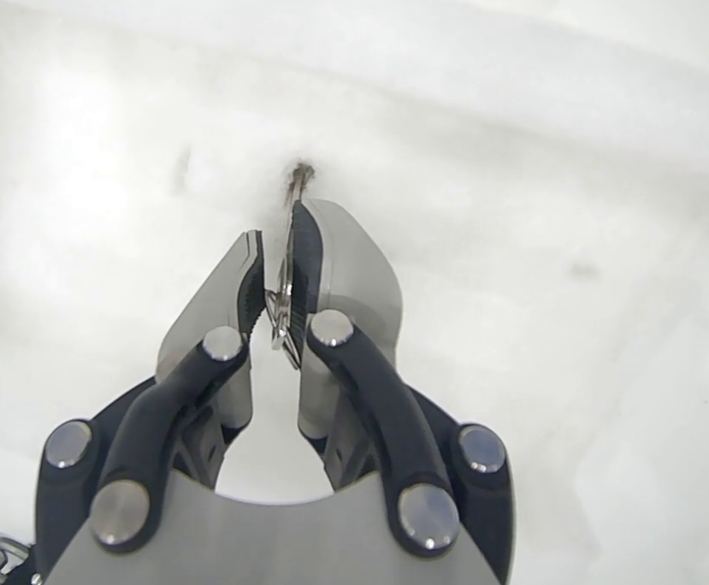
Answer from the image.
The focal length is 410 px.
Depth-wise, which is further back, point x=487, y=548 or point x=681, y=208?
Answer:
point x=681, y=208
Find the distance between point x=682, y=159 and the key at x=296, y=192. Use mm. A rough figure will do. Number only.
Answer:
111
Estimate depth: the key at x=296, y=192. Use mm. A rough figure will do. Number only.
Answer:
123
the camera and point x=244, y=106 less than 140 mm apart?
Answer:
yes
Distance of point x=396, y=552 from the lens (mm)? A rough figure will do. Number only.
Answer:
63
Please determine whether point x=29, y=285 is closer to the camera than point x=682, y=159.
Answer:
no
